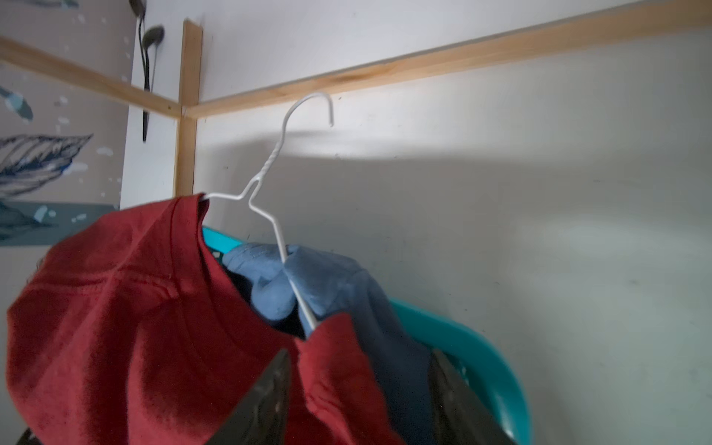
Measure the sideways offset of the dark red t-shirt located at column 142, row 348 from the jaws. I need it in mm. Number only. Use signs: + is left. +135
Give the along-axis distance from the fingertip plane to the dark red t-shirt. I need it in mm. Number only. 42
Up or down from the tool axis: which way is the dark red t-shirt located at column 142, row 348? down
